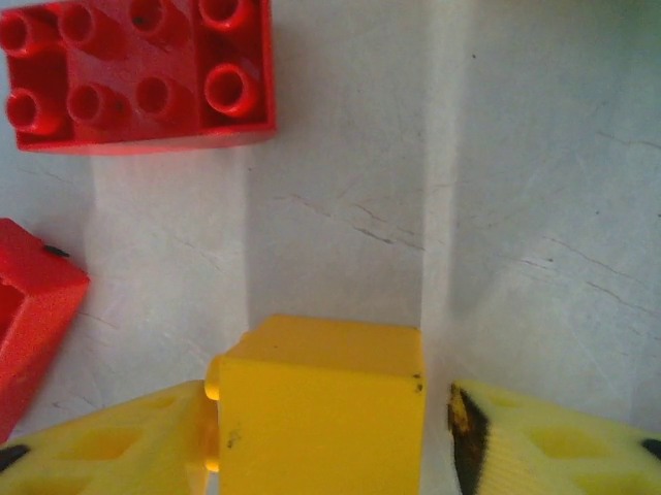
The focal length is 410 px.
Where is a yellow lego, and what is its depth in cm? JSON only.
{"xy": [320, 397], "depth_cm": 7.3}
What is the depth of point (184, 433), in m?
0.07
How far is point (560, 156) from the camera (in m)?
0.09
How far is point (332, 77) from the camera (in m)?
0.10
